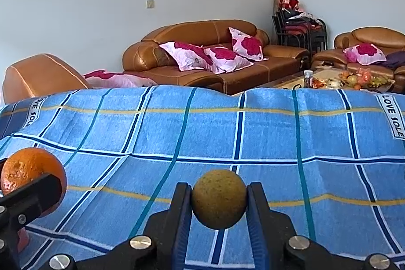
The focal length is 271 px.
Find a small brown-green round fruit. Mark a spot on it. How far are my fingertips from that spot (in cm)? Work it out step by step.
Where the fingertips would meet: at (218, 195), depth ~ 12.9 cm
Small brown-green round fruit: at (219, 198), depth ~ 10.8 cm
Ahead = object depth - fingertip depth = 10.8 - 12.9 = -2.1 cm
Right of the fingertips ~ 0.0 cm
Down from the fingertips ~ -0.4 cm
Distance = sqrt(ahead**2 + right**2 + down**2) = sqrt((-2.1)**2 + 0.0**2 + (-0.4)**2) = 2.1 cm
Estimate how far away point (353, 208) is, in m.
0.226
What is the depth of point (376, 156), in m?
0.303
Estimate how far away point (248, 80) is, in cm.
242.4
